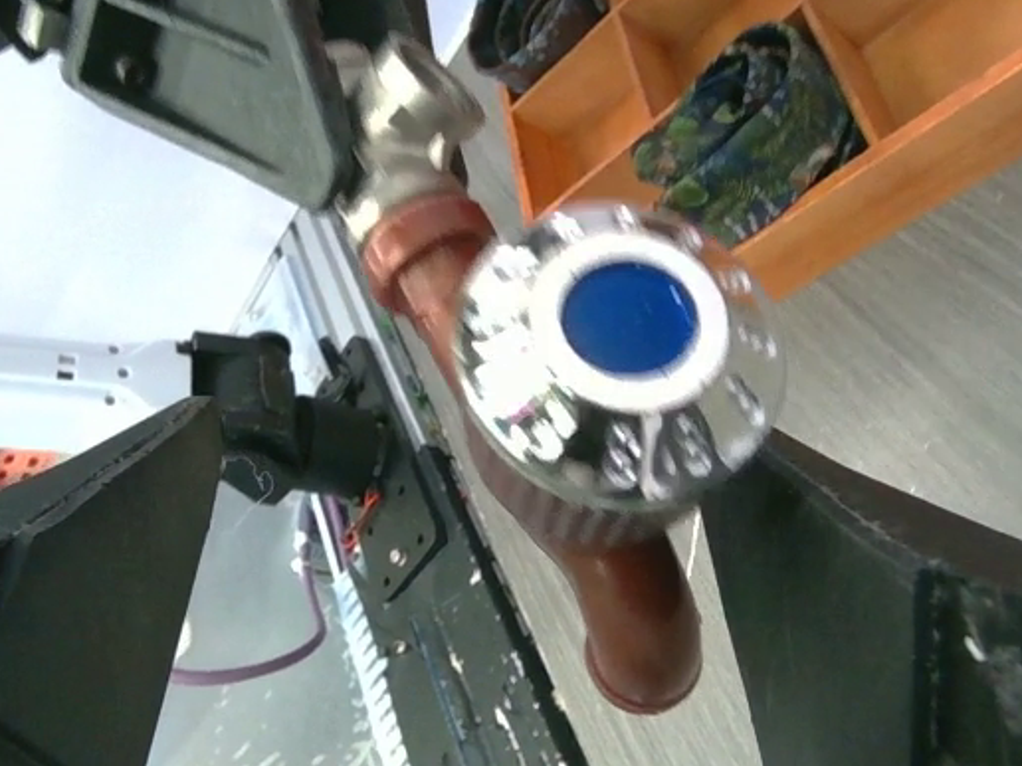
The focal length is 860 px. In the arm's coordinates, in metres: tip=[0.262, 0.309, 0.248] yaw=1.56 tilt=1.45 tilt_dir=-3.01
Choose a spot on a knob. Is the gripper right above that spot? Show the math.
Knob: pixel (616, 337)
Going straight down, the gripper lands at: (986, 592)
Error right in the picture ≈ 0.052 m (measured parallel to the ground, though from here the point appears left of the landing spot)
Error up in the picture ≈ -0.010 m (measured parallel to the ground, though from here the point appears above the landing spot)
Picture right, in the arm's axes = (cos(yaw), sin(yaw)) = (cos(1.56), sin(1.56)) = (0.011, 1.000)
Picture up, in the arm's axes = (-sin(yaw), cos(yaw)) = (-1.000, 0.011)
Move = error right · picture right + error up · picture up = 0.052 · (0.011, 1.000) + (-0.010) · (-1.000, 0.011) = (0.011, 0.052) m
Target = tip + move = (0.262, 0.309) + (0.011, 0.052) = (0.273, 0.361) m
Distance to move = √(0.011² + 0.052²) = 0.053 m
Lined up (within 0.02 m)? 0.053 ≥ 0.02, so no
